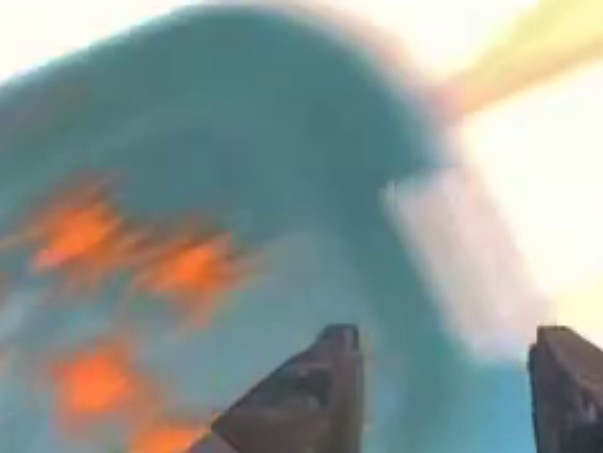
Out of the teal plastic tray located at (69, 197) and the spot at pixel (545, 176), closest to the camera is the teal plastic tray located at (69, 197).
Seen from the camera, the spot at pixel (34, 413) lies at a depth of 213 millimeters.
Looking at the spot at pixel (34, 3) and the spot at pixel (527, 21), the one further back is the spot at pixel (527, 21).
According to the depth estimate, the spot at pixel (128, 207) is 211 millimeters from the camera.
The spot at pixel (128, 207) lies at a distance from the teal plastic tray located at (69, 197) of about 14 millimeters.
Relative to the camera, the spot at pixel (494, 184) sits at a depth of 240 millimeters.
